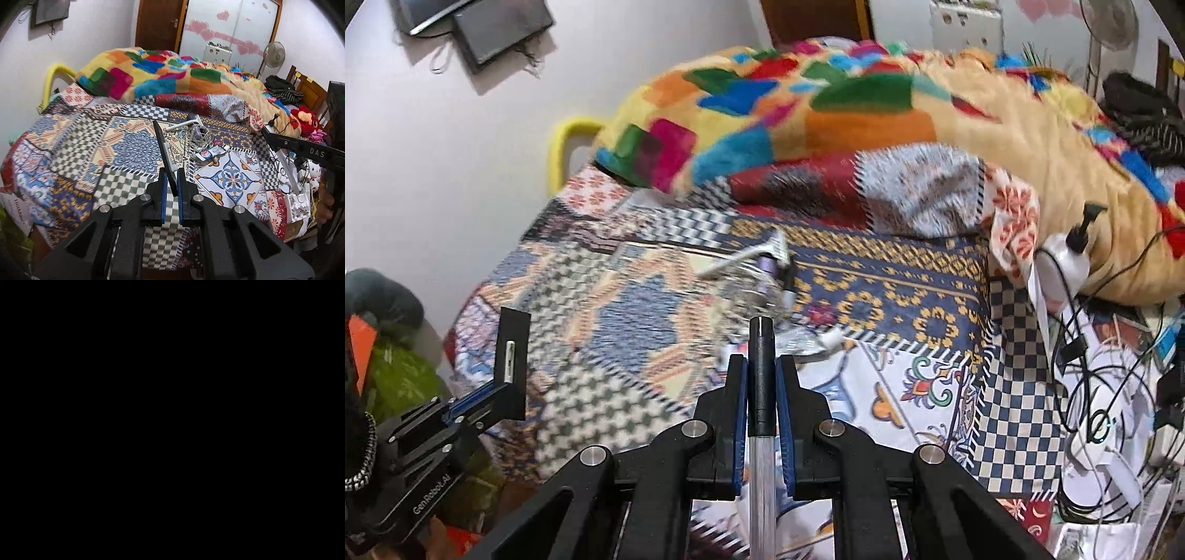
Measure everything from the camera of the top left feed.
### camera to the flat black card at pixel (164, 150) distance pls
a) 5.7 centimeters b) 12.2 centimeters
b) 12.2 centimeters

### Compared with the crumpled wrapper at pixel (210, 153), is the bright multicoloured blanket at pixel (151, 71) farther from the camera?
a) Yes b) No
a) Yes

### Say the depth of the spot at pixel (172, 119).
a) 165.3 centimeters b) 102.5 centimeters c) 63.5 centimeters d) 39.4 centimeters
d) 39.4 centimeters

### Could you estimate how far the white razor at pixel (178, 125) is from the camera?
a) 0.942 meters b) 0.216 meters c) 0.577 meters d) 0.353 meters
d) 0.353 meters

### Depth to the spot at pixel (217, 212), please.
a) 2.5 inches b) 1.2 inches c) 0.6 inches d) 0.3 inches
a) 2.5 inches

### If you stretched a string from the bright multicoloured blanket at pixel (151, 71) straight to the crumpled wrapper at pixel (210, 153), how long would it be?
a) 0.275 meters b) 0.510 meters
b) 0.510 meters

